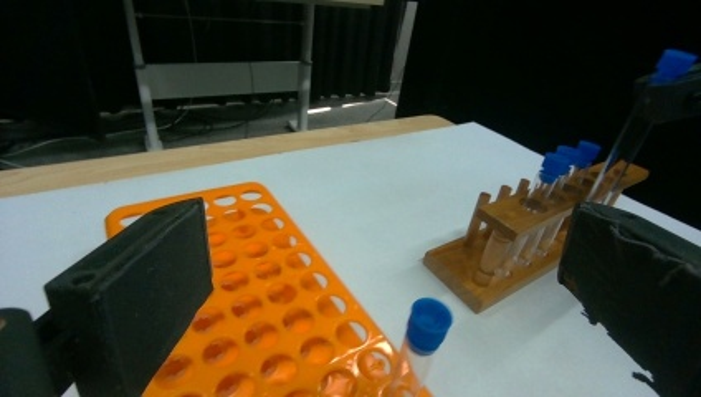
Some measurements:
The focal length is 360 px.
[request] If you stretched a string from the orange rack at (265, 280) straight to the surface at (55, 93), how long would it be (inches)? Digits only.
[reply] 67.0
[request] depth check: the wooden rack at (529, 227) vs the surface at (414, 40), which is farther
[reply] surface at (414, 40)
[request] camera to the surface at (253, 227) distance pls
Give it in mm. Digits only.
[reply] 274
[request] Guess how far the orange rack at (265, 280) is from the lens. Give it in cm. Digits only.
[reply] 23.1
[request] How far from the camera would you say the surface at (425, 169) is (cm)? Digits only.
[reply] 49.9
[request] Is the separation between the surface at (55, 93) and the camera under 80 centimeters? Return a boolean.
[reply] false
